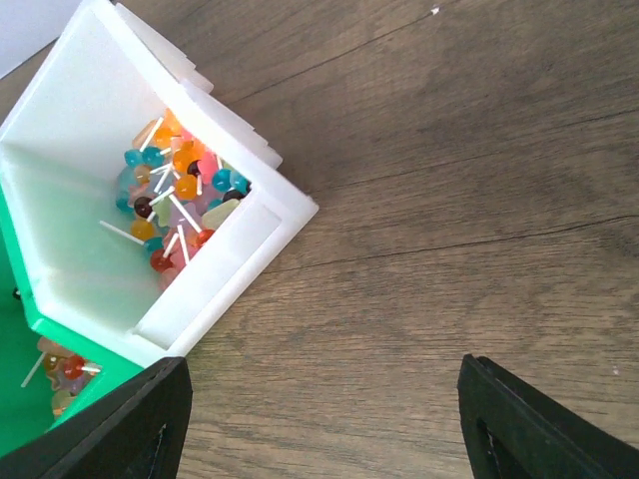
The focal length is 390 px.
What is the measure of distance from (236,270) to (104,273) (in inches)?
3.46

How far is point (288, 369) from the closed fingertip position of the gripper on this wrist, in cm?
11.2

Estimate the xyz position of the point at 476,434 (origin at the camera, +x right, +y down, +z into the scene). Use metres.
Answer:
(0.035, 0.043, 0.085)

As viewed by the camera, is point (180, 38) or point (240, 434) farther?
point (180, 38)

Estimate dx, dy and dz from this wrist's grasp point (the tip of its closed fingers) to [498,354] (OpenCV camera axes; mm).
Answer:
(71, 12, 60)

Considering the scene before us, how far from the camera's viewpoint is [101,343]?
19.0 cm

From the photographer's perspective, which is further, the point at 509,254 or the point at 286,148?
the point at 286,148

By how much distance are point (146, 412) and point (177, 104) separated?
133 mm

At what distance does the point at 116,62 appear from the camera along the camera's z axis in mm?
242

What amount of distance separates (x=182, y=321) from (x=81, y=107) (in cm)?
16.4

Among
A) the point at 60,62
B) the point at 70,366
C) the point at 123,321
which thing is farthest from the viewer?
the point at 70,366

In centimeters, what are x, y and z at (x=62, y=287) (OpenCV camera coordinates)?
(-12.5, 2.4, 18.9)

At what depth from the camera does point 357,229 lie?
19.7 cm

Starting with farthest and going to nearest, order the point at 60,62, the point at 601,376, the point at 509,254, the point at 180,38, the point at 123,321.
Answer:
the point at 180,38
the point at 60,62
the point at 123,321
the point at 509,254
the point at 601,376

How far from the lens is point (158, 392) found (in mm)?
77

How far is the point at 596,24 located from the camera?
16.1 centimetres

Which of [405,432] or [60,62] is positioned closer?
[405,432]

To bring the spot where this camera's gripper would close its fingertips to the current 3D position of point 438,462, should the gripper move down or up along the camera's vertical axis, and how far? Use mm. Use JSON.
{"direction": "down", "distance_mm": 57}

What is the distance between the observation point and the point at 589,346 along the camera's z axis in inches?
5.56

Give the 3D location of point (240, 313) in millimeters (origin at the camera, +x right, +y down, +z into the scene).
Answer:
(-44, 43, 223)

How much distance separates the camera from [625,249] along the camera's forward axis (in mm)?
142

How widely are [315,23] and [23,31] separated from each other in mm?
403

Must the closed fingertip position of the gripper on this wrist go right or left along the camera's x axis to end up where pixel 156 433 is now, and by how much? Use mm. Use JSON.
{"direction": "left", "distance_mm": 35}

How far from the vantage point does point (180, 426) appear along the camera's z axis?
90 millimetres

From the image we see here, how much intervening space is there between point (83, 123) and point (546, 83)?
0.271 metres

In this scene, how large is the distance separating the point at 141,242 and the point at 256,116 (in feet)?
0.368

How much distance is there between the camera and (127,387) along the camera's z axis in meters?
0.073
